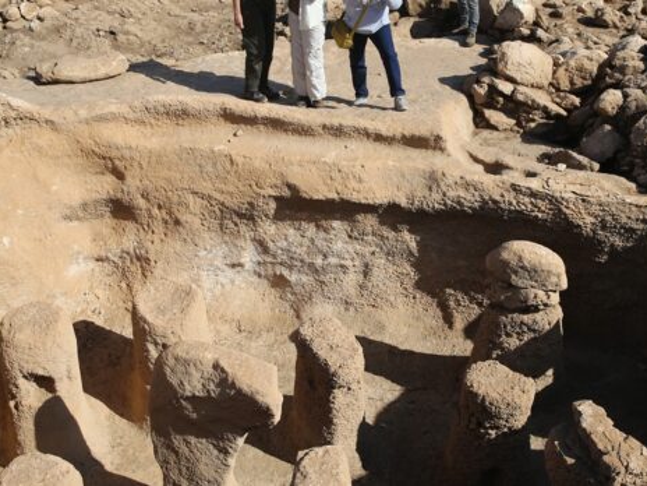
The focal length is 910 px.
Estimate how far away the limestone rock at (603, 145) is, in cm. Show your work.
Endpoints: (585, 156), (616, 129)
Real size ≈ 27.1 cm
Apparent size = sqrt((616 - 585)^2 + (156 - 129)^2) = 41 px
Depth = focal length * real size / apparent size = 910 * 27.1 / 41 = 601.5 cm
